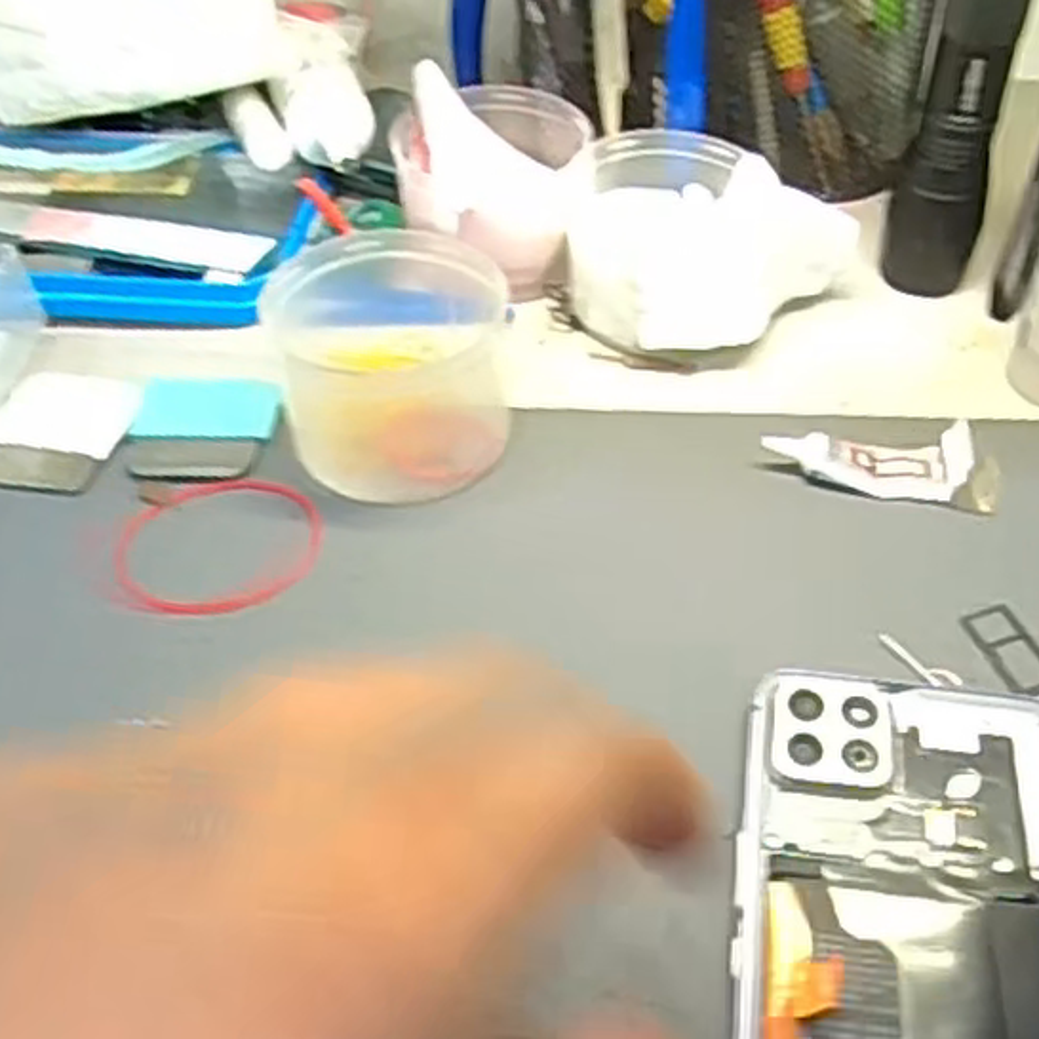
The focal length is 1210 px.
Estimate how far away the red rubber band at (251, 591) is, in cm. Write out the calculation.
Edges: (112, 560), (324, 536)
True span ≈ 5.7 cm
Apparent span = √((324 − 112)² + (560 − 536)²) = 213 px
Distance = focal length × true span / apparent span = 1210 × 5.7 / 213 = 32.4 cm
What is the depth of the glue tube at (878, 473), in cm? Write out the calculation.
Edges: (761, 437), (999, 472)
True span ≈ 6.9 cm
Apparent span = √((999 − 761)² + (472 − 437)²) = 241 px
Distance = focal length × true span / apparent span = 1210 × 6.9 / 241 = 34.6 cm
